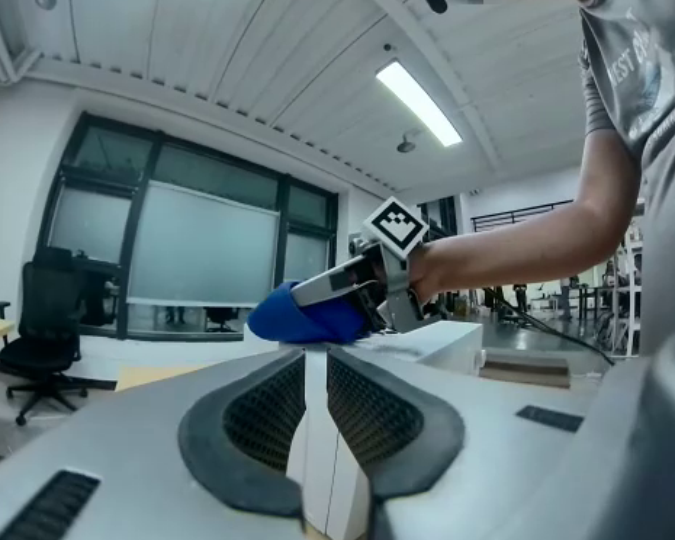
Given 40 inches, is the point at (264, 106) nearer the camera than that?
no
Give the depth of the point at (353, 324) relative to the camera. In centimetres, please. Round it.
28 centimetres
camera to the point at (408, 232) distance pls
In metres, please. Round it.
0.26 metres
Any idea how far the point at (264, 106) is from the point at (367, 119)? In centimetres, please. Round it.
119 centimetres
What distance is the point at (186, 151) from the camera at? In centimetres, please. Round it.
207 centimetres
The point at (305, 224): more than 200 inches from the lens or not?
no
